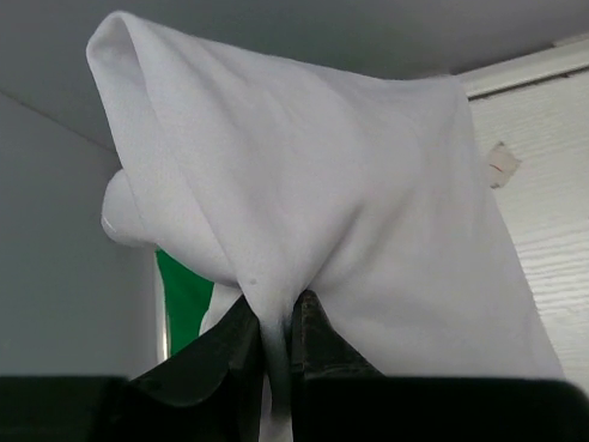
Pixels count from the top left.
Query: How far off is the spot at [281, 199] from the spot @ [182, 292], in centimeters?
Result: around 23.1 cm
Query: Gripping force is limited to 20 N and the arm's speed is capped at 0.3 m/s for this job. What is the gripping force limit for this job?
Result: The gripping force is limited to 20 N.
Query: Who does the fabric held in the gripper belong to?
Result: The photo can't tell us who owns it.
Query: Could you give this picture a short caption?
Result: Gripper pinching a piece of fabric
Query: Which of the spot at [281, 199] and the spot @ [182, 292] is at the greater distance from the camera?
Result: the spot @ [182, 292]
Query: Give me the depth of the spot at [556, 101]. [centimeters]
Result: around 31.8 cm
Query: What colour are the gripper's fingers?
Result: Black
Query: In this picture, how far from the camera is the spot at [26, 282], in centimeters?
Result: around 31.1 cm
